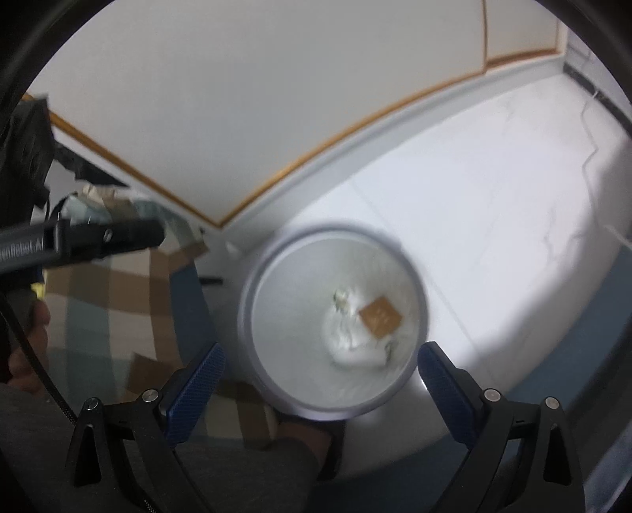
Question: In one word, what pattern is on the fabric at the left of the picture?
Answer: Plaid

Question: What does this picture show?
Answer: A wrist or hand-held gripper camera looks down at a round, pale bin with a brown square and some whitish scraps inside, standing on a white floor beside pale panels with orange-brown edging.

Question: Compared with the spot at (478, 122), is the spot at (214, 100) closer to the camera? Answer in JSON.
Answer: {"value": true}

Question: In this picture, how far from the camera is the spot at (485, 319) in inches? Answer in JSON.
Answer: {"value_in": 13.6}

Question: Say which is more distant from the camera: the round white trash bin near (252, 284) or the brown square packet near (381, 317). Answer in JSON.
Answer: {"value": "brown square packet"}

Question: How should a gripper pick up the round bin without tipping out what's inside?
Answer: Grip its sides and keep upright

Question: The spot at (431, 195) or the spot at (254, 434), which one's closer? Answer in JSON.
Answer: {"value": "spot at (254, 434)"}

